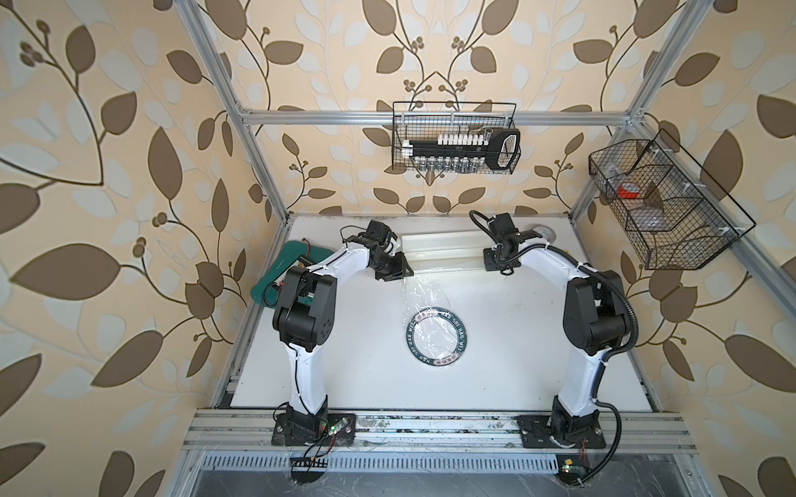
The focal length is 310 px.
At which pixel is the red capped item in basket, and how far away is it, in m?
(626, 190), 0.822 m
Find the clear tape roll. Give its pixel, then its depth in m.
(546, 233), 1.138 m
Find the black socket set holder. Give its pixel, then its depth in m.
(498, 149), 0.855 m
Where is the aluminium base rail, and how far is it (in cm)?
(207, 430), 77.0 cm
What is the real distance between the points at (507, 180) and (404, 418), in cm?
86.1
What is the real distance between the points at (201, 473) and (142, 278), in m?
0.475
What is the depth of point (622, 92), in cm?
88.7
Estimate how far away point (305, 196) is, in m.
1.194
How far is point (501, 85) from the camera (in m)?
0.877
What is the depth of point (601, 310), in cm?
57.7
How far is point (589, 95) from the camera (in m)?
0.900
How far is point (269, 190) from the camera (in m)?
1.149
